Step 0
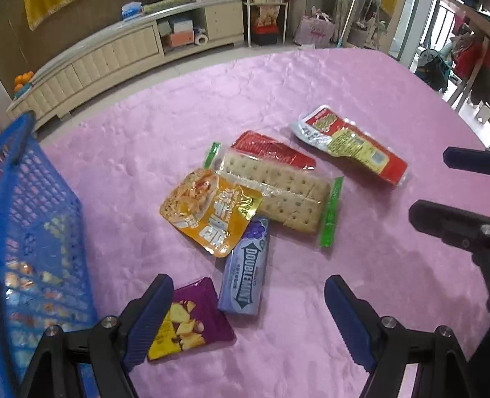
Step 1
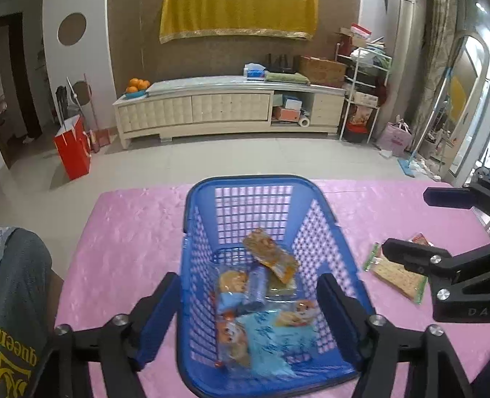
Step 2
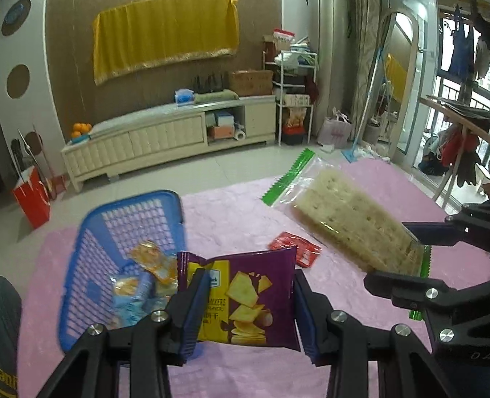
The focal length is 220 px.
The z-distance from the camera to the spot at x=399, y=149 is 165.4 centimeters.
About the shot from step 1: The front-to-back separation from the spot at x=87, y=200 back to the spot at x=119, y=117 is 25.3 centimeters.
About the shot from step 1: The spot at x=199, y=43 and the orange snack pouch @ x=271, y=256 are 173.9 centimeters apart.
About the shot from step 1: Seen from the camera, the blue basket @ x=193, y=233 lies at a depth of 24.2 centimeters.
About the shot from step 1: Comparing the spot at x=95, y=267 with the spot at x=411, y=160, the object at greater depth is the spot at x=411, y=160.
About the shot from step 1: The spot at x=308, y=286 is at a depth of 29.4 centimeters.
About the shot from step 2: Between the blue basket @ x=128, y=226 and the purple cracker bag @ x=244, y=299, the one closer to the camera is the purple cracker bag.
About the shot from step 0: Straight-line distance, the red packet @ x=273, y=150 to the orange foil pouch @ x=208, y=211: 9.2 centimeters.
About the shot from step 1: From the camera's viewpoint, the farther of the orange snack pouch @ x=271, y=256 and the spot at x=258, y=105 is the spot at x=258, y=105.
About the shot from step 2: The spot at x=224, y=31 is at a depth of 142.8 centimeters.
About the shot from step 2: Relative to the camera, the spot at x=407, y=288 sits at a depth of 9.0 centimeters.
